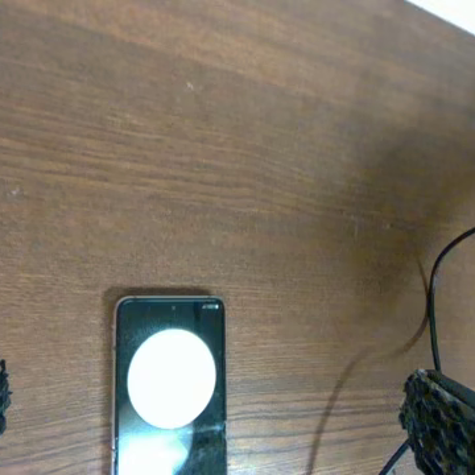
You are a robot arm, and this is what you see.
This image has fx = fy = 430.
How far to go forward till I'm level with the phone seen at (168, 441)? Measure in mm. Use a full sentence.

The phone seen at (168, 441) lies ahead of the gripper tips, along the gripper axis, by 99 mm.

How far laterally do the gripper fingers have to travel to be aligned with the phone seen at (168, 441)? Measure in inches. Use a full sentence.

I need to move sideways to line up with the phone seen at (168, 441), and the move is 1.0 in to the left.

